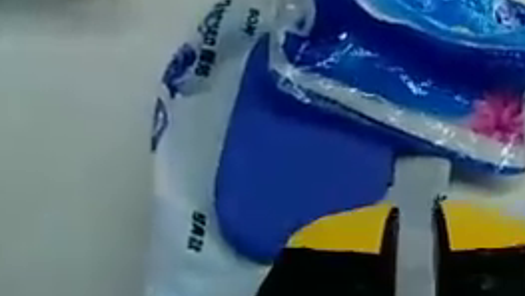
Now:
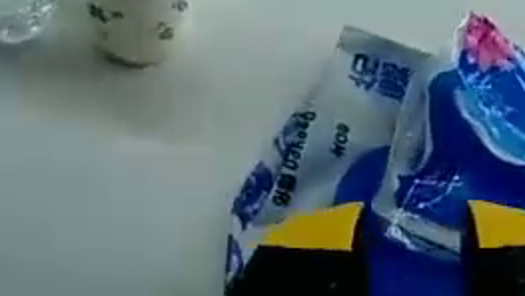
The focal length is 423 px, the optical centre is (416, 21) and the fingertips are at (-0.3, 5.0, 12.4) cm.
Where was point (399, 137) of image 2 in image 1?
[282, 1]
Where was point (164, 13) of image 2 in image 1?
out of view
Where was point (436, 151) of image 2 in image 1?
[319, 13]
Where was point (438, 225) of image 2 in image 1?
[332, 80]
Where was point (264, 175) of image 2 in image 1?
[189, 52]
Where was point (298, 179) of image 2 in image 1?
[217, 53]
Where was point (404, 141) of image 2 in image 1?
[287, 4]
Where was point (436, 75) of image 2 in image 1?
out of view
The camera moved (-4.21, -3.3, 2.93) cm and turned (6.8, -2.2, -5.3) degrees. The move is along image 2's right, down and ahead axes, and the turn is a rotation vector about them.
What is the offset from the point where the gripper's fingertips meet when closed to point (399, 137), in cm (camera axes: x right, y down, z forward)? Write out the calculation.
Match in image 1: (282, 1)
Lens distortion: small
With the camera's turn undone = (282, 1) rotated by (-6.8, 2.2, 5.3) degrees = (300, 40)
Shift in x = 300 - 399 = -99 px
Pixels from centre = 300 - 416 = -116 px
Depth = (focal length * move right - pixels from centre * move ahead) / shift = (423 * (-4.21) - (-116) * 2.93) / (-99) = (-1780.83 - (-339.88)) / (-99) = -1440.95 / (-99) = 14.6 cm
Right of the camera = (x - centre x) * depth / focal length = (399 - 416) * 14.6 / 423 = -0.6 cm
Down from the camera = (y - centre y) * depth / focal length = (137 - 21) * 14.6 / 423 = 4.0 cm
Offset = (right, down, depth) - fingertips = (-0.6, 4.0, 14.6) - (-0.3, 5.0, 12.4) = (-0.3, -1.0, 2.2) cm
Between the fingers? no
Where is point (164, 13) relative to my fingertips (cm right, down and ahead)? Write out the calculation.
Match in image 1: out of view, so can't triangulate
Depth ≈ 14.6 cm
Right of the camera ≈ -10.0 cm
Down from the camera ≈ -0.3 cm
Offset = (right, down, depth) - fingertips = (-10.0, -0.3, 14.6) - (-0.3, 5.0, 12.4) = (-9.7, -5.3, 2.2) cm
Between the fingers? no
